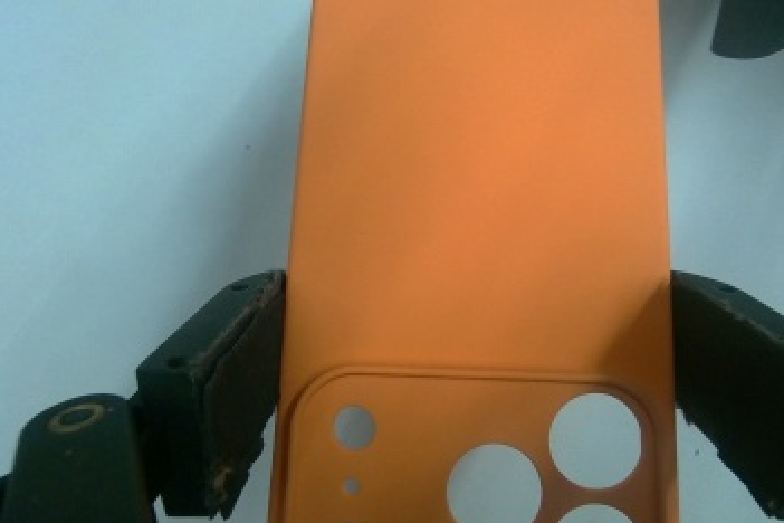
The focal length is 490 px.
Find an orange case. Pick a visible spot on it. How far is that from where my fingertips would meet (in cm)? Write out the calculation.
Where the fingertips would meet: pixel (472, 300), depth ≈ 11.4 cm
Orange case: pixel (479, 305), depth ≈ 8.2 cm
Forward = object depth - fingertip depth = 8.2 - 11.4 = -3.2 cm
Right of the fingertips ≈ -0.1 cm
Down from the fingertips ≈ -0.1 cm
Distance = √(forward² + right² + down²) = √((-3.2)² + (-0.1)² + (-0.1)²) = 3.2 cm
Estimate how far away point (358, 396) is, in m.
0.079
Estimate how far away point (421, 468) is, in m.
0.077
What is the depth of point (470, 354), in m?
0.081
